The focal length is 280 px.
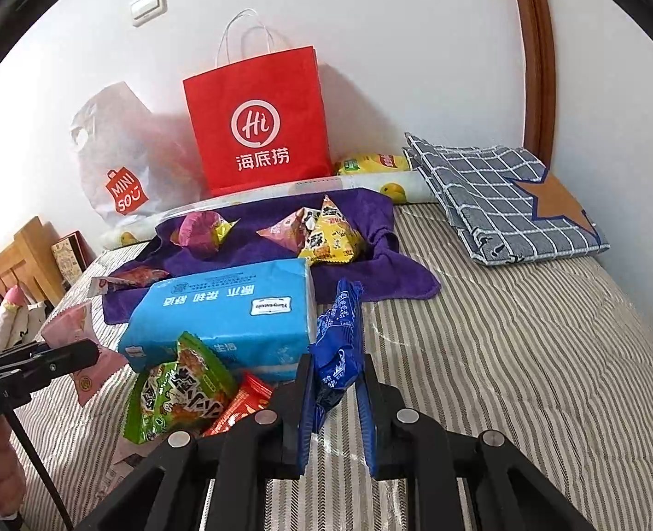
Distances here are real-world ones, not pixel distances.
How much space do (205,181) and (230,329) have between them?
1.480ft

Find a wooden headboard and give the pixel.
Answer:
(21, 256)

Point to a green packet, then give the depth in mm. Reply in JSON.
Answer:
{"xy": [178, 390], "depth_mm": 138}

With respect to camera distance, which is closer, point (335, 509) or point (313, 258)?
point (335, 509)

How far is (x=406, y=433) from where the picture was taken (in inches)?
2.67

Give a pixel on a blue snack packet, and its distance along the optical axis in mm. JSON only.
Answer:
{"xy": [339, 334], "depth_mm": 105}

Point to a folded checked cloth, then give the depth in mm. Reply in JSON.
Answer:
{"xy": [500, 201], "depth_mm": 348}

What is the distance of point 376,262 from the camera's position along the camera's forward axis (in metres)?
0.250

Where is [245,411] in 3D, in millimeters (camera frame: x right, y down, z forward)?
(-50, 87, 151)

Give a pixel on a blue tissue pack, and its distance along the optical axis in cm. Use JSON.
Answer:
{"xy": [229, 316], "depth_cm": 18.1}

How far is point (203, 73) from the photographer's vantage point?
0.358 meters

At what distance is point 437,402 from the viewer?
0.166 metres

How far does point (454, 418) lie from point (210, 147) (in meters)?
0.514

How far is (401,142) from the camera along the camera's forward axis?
0.537m

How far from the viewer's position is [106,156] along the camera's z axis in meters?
0.378

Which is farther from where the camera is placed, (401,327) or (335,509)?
(401,327)

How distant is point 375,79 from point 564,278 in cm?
47.1

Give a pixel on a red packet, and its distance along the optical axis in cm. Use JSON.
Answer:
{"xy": [240, 406], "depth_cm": 15.4}

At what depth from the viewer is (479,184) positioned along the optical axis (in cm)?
38.4

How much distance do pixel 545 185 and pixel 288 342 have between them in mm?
477

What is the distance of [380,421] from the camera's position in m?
0.074

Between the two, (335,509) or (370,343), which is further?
(370,343)

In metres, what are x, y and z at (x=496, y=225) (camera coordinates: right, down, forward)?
(0.204, -0.053, 0.297)
